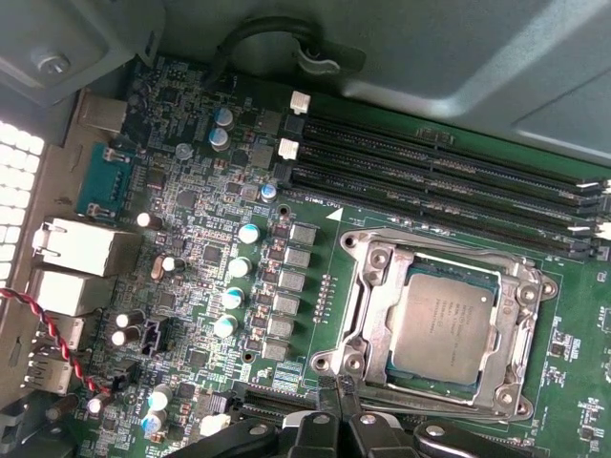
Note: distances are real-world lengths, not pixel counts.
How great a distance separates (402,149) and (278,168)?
6.0 centimetres

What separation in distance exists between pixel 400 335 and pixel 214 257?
3.46 inches

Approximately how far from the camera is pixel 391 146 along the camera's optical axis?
0.172 metres

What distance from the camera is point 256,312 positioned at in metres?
0.167

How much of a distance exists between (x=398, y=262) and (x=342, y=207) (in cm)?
3.5

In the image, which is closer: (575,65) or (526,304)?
(575,65)

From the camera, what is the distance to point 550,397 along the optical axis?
0.563ft

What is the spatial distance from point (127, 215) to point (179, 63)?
0.239 feet

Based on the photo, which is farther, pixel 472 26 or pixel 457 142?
pixel 457 142

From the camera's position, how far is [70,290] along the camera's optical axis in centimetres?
13.7

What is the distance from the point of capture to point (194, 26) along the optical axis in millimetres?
143

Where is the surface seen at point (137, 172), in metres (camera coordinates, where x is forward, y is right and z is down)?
(0.168, -0.075, -0.027)

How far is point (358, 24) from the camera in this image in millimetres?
128

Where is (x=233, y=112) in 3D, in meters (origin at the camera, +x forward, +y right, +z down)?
(0.171, -0.033, -0.055)

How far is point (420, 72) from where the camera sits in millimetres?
149

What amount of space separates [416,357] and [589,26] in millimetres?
128

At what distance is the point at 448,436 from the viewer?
10.2 centimetres

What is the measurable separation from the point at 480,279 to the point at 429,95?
8.4cm

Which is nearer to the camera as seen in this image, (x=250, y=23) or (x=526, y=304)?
(x=250, y=23)

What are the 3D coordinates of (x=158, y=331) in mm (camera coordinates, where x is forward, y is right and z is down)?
(152, -60, 40)

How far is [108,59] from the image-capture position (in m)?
0.114
